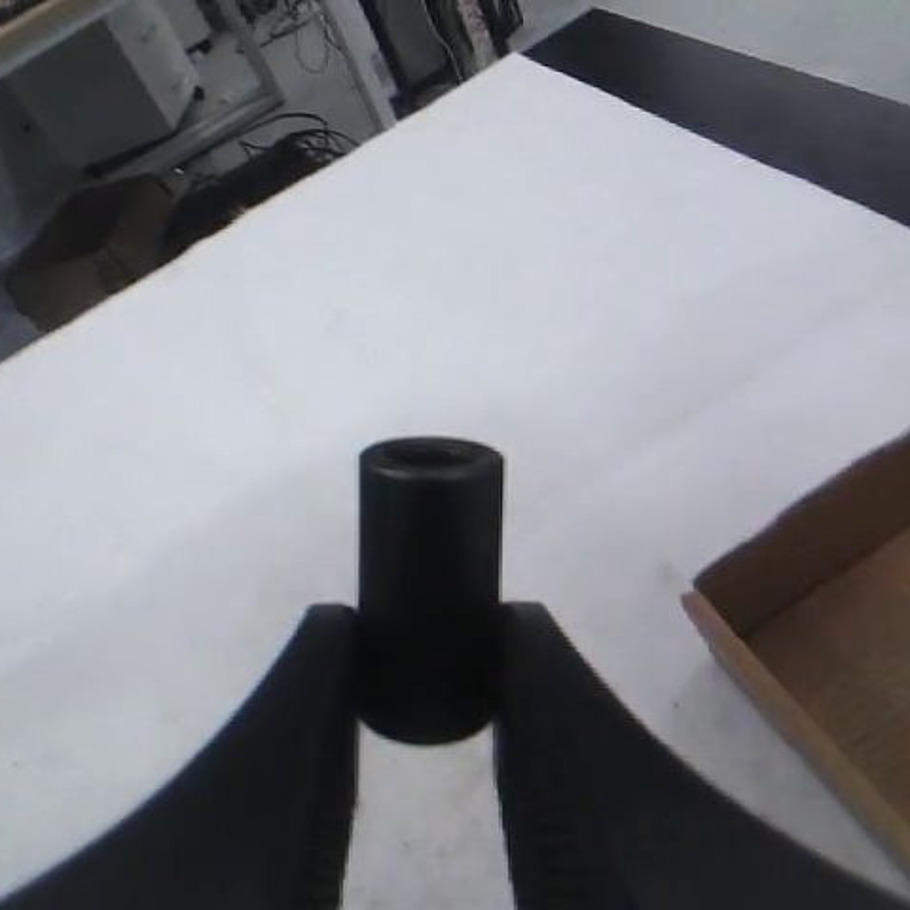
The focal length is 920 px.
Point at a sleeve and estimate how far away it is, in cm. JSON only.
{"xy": [429, 548], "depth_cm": 10.4}
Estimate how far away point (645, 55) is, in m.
0.636
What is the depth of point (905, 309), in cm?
39.2
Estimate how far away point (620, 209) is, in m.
0.523
